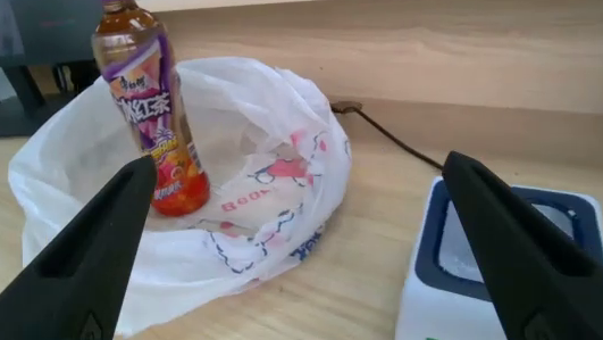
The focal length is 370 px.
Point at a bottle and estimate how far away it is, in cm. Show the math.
Location: (132, 46)
Endpoints: (116, 103), (180, 82)
Span in pixels = √((180 − 116)² + (103 − 82)²) = 67 px
Actual span ≈ 5.7 cm
Depth = focal length × actual span ÷ span in pixels = 370 × 5.7 ÷ 67 = 31.5 cm
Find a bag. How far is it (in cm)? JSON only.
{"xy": [273, 146], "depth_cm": 45.5}
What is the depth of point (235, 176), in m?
0.43
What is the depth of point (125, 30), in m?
0.29
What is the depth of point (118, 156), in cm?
40.9
